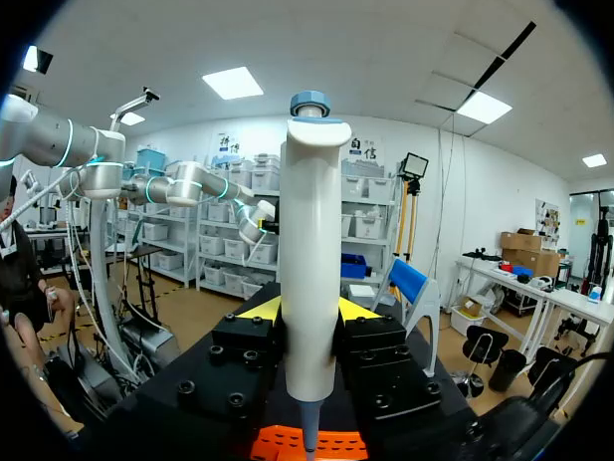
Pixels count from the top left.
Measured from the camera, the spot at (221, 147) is 2.93 m away.
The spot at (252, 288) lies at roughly 2.22 m from the camera.
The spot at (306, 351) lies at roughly 0.08 m from the camera.
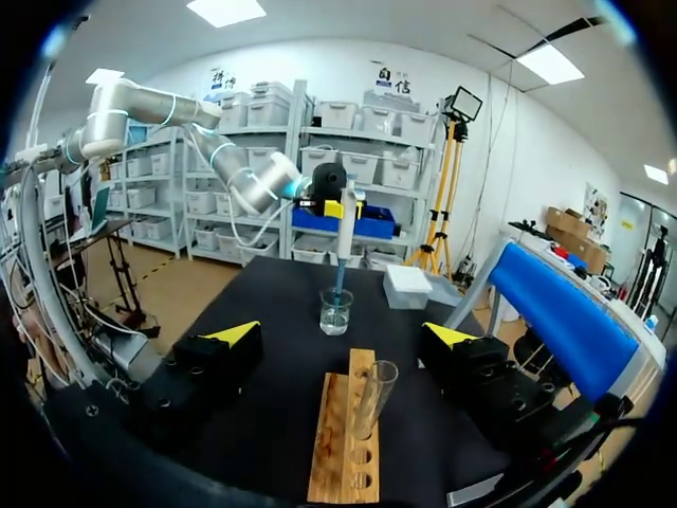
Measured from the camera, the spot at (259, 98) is 1.51 m away.
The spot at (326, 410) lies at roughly 0.25 m from the camera.
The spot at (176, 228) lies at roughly 1.98 m from the camera.
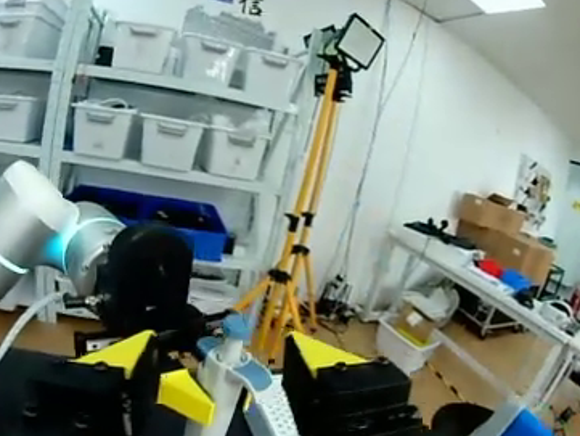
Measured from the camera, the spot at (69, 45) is 1.15 m away.
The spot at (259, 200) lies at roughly 2.15 m from the camera.
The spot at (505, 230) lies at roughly 3.04 m from the camera.
